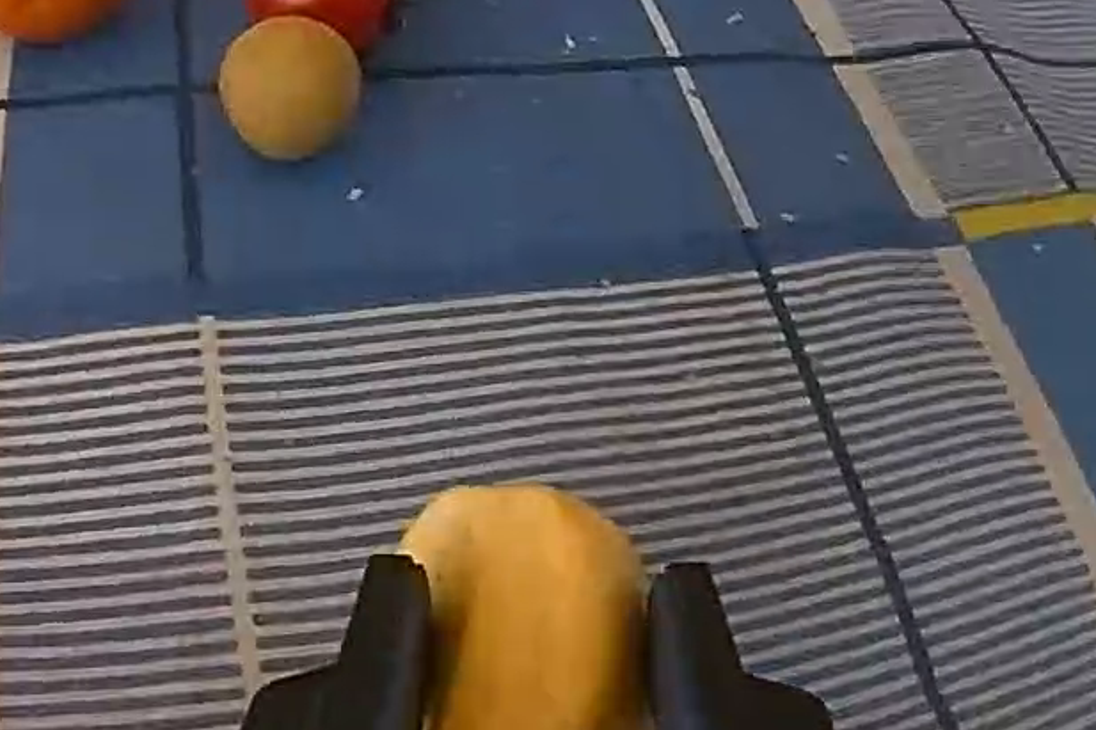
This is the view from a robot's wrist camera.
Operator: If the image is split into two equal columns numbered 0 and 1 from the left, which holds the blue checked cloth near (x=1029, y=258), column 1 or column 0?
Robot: Column 1
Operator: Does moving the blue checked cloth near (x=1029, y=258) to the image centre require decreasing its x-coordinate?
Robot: Yes
